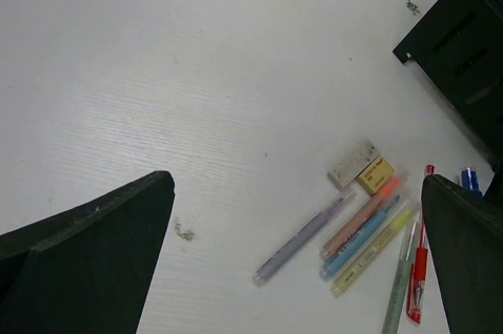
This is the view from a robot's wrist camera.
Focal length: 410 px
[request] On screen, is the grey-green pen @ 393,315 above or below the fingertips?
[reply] In the 2D image, the grey-green pen @ 393,315 is below the fingertips.
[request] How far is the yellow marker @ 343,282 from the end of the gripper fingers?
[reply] 23.1 centimetres, roughly.
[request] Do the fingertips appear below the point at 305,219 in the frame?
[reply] No.
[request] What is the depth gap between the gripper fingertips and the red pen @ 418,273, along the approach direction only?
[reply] Roughly 5.7 centimetres.
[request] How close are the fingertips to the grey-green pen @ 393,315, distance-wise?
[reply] Estimated at 25.9 centimetres.
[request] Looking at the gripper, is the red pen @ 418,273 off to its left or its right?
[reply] Easy: right.
